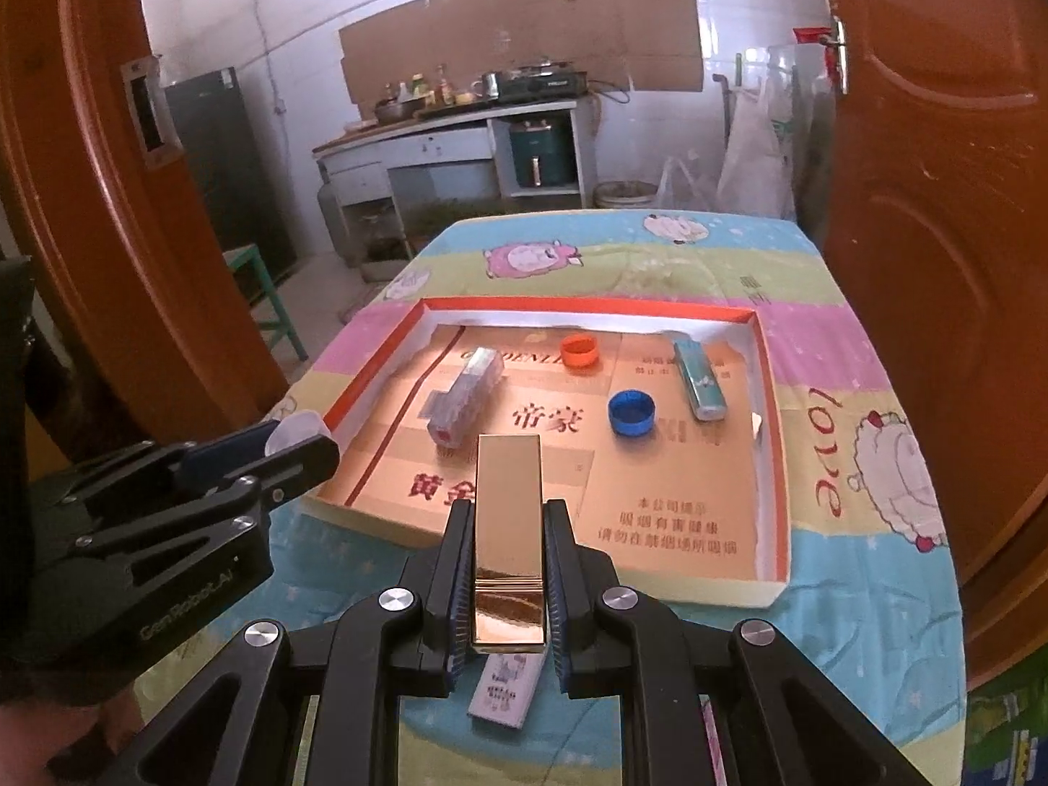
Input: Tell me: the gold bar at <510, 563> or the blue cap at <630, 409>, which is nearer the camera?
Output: the gold bar
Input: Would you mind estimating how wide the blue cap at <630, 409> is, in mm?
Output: Around 31 millimeters, I'd say.
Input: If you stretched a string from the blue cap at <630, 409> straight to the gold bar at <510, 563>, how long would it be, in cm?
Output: My estimate is 20.0 centimeters.
